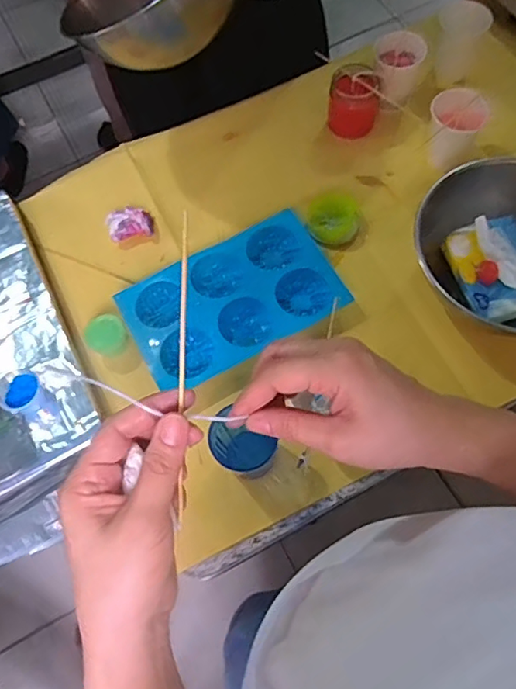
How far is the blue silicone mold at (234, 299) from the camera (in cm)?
70.9
